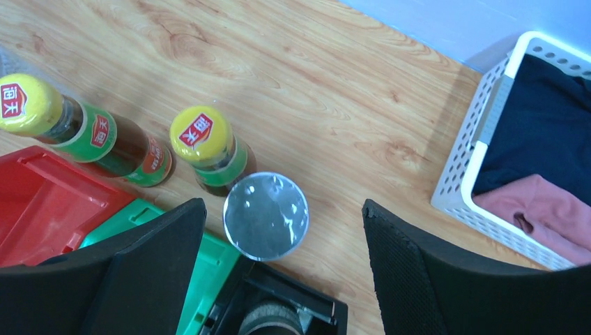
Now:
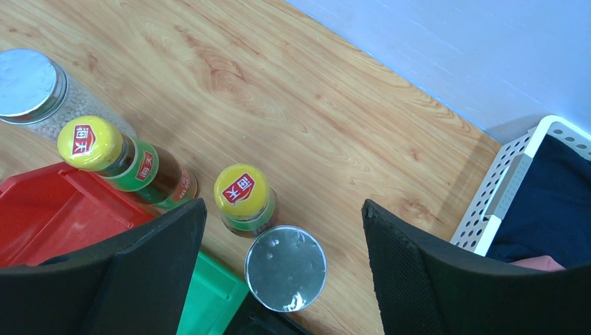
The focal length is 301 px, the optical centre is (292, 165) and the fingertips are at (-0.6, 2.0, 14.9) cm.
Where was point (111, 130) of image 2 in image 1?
[44, 86]
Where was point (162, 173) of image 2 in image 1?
[124, 140]
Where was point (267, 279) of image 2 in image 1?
[247, 229]
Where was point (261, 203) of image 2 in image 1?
[222, 142]
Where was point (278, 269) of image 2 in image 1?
[257, 216]
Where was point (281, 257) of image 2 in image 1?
[259, 203]
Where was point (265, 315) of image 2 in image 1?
[260, 275]
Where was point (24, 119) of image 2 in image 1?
out of view
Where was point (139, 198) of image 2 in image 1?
[103, 170]
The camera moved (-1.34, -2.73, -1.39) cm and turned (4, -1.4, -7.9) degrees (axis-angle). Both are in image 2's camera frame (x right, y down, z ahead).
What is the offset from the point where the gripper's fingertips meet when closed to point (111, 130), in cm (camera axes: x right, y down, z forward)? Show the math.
In image 1: (44, 86)
Lens distortion: small
Without the rotation = (44, 86) rotated by (-4, 1.4, 7.9) degrees = (72, 78)
Shift in y = 78 - 130 = -52 px
Pixels from centre = 78 - 165 = -87 px
Depth = (focal length * move down - pixels from centre * move ahead) / shift = (301 * (-2.73) - (-87) * (-1.39)) / (-52) = (-821.73 - 120.93) / (-52) = -942.66 / (-52) = 18.1 cm
Right of the camera = (x - centre x) * depth / focal length = (111 - 292) * 18.1 / 301 = -10.9 cm
Down from the camera = (y - centre y) * depth / focal length = (130 - 165) * 18.1 / 301 = -2.1 cm
Offset = (right, down, depth) - fingertips = (-10.9, -2.1, 18.1) - (-0.6, 2.0, 14.9) = (-10.3, -4.1, 3.2) cm
If I closed now, would that point be between the fingertips? no
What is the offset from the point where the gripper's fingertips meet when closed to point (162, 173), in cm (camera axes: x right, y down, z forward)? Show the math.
In image 1: (124, 140)
Lens distortion: small
Without the rotation = (124, 140) rotated by (-4, 1.4, 7.9) degrees = (138, 139)
Shift in y = 139 - 173 = -34 px
Pixels from centre = 139 - 165 = -26 px
Depth = (focal length * move down - pixels from centre * move ahead) / shift = (301 * (-2.73) - (-26) * (-1.39)) / (-34) = (-821.73 - 36.14) / (-34) = -857.87 / (-34) = 25.2 cm
Right of the camera = (x - centre x) * depth / focal length = (162 - 292) * 25.2 / 301 = -10.9 cm
Down from the camera = (y - centre y) * depth / focal length = (173 - 165) * 25.2 / 301 = 0.7 cm
Offset = (right, down, depth) - fingertips = (-10.9, 0.7, 25.2) - (-0.6, 2.0, 14.9) = (-10.3, -1.3, 10.3) cm
If I closed now, would that point be between the fingertips? no
